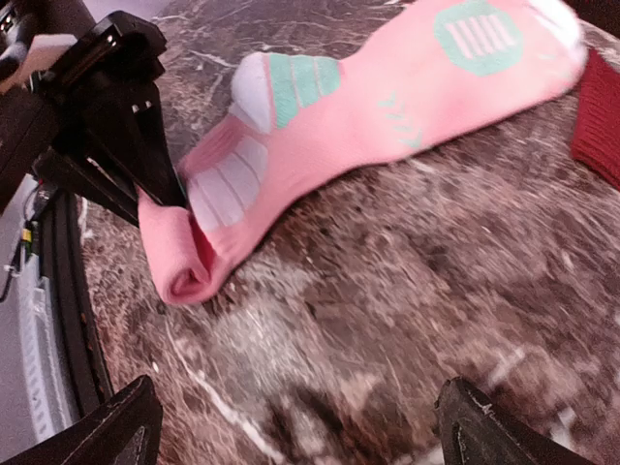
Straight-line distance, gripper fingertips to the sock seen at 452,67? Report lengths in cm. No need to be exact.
I estimate 15 centimeters.
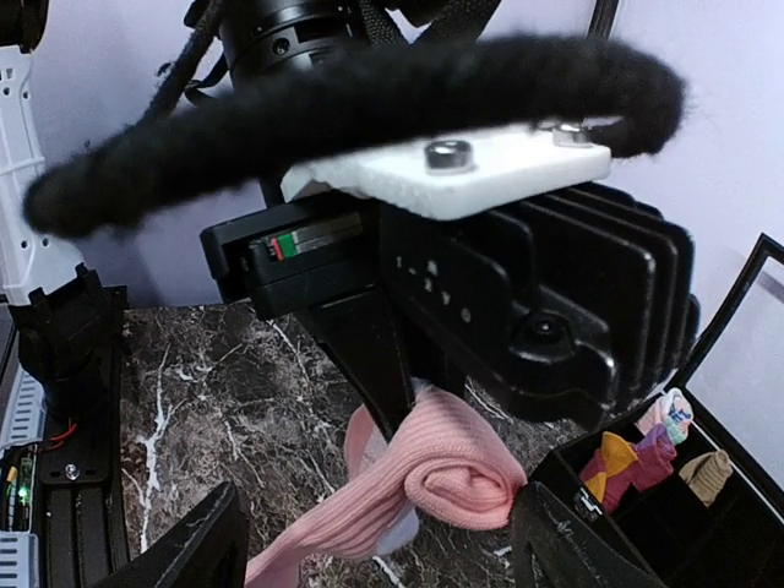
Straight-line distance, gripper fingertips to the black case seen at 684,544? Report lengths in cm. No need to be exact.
I estimate 41 centimeters.
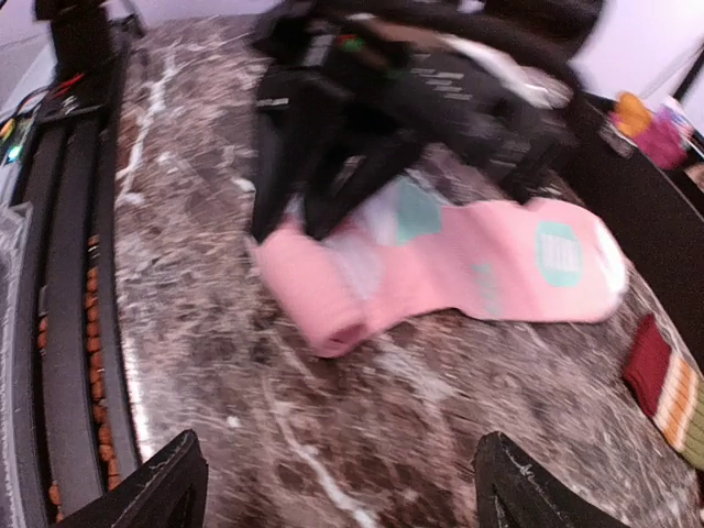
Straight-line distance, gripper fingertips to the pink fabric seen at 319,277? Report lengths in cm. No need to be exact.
I estimate 8 centimeters.
